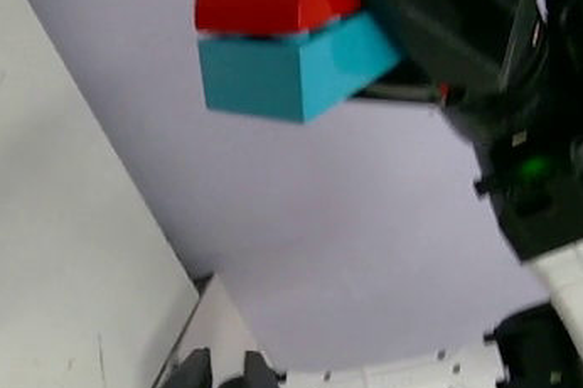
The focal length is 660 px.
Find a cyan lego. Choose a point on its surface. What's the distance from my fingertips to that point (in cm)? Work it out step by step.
Where the fingertips would meet: at (224, 359), depth ≈ 14.9 cm
Cyan lego: at (288, 78), depth ≈ 16.0 cm
Forward = object depth - fingertip depth = 16.0 - 14.9 = 1.1 cm
Right of the fingertips ≈ 1.5 cm
Down from the fingertips ≈ -6.7 cm
Distance = √(forward² + right² + down²) = √(1.1² + 1.5² + (-6.7)²) = 7.0 cm
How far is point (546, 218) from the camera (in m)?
0.329
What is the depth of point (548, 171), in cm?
31.3
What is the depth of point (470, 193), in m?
0.761
